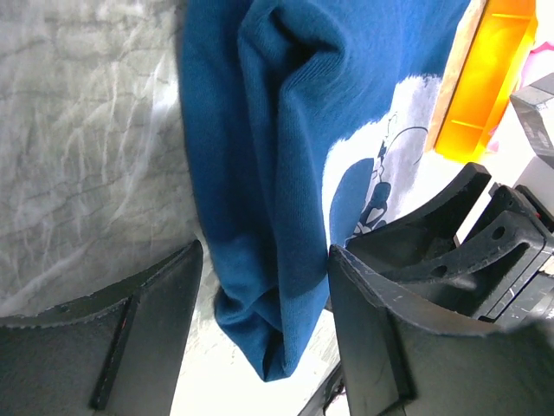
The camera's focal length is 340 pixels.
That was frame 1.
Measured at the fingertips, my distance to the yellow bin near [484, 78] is 16 inches.
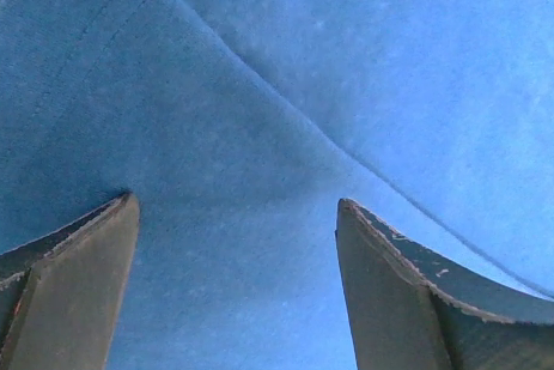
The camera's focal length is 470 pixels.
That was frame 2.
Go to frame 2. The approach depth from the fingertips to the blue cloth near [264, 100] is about 1 inch.
